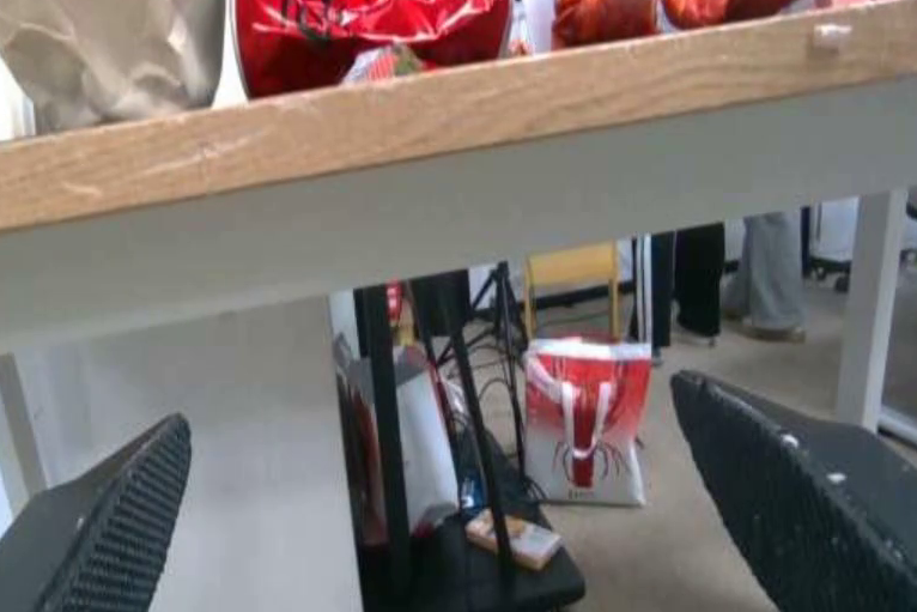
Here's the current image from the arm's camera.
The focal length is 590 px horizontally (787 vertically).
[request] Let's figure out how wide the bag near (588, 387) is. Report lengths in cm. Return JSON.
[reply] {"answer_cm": 26.3}
